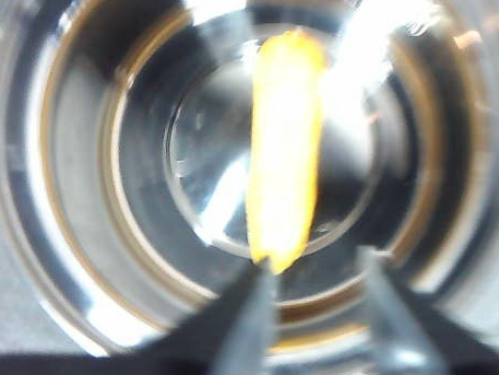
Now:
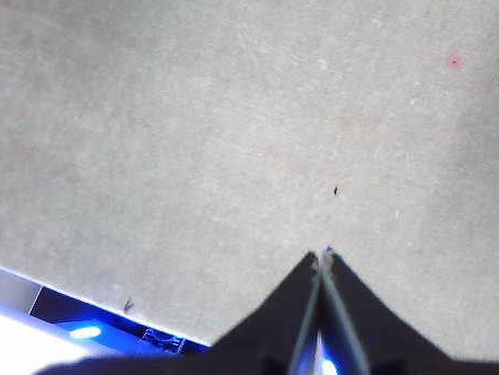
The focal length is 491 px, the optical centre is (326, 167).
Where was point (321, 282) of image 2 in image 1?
on the gripper
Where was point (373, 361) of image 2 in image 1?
on the gripper
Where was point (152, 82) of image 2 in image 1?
out of view
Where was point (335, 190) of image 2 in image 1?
out of view
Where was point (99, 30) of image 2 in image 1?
hidden
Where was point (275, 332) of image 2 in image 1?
on the gripper
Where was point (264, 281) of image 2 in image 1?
out of view
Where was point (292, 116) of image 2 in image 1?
out of view
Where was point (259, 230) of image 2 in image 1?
out of view
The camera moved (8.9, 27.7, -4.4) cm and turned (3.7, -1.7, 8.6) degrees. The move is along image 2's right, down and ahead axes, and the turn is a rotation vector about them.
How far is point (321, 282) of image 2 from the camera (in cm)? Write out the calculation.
In image 1: it moves with the camera, so can't triangulate
Depth by eye ≈ 10.9 cm
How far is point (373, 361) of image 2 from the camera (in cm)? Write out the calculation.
In image 1: it moves with the camera, so can't triangulate
Depth by eye ≈ 7.7 cm
